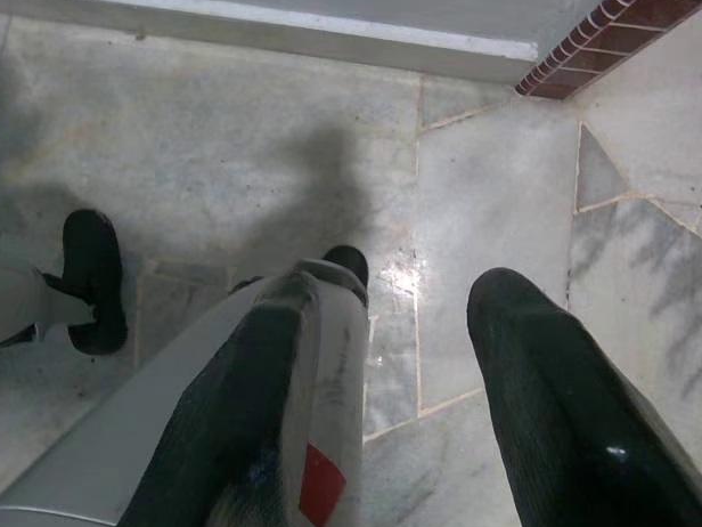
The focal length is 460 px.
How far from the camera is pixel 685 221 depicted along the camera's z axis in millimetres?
619

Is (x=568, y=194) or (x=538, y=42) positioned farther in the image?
(x=568, y=194)

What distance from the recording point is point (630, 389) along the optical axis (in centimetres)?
6.2

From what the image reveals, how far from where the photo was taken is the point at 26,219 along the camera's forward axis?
2.115 ft

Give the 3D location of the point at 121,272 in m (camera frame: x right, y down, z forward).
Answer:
(-0.321, 0.012, 0.646)

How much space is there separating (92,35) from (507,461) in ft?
2.43

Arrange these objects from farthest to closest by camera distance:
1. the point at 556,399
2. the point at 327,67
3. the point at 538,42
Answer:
1. the point at 327,67
2. the point at 538,42
3. the point at 556,399

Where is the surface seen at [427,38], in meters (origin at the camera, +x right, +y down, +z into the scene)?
(0.087, -0.256, 0.522)

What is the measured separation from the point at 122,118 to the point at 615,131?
0.67 metres

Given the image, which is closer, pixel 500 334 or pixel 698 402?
pixel 500 334

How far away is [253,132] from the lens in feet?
2.05

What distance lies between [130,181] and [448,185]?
0.43m

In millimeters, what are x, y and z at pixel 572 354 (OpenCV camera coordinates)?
(32, 13, 66)

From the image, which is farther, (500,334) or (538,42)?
(538,42)

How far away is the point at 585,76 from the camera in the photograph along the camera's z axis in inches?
20.47

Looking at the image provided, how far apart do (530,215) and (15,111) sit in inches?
28.25

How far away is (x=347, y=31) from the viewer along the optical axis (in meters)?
0.52

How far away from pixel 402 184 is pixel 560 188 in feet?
0.70

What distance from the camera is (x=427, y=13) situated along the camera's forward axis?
1.563 feet

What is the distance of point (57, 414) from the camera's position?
664 mm

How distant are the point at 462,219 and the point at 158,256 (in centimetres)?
42.0

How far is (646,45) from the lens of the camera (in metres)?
0.42

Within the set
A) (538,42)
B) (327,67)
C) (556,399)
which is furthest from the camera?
(327,67)
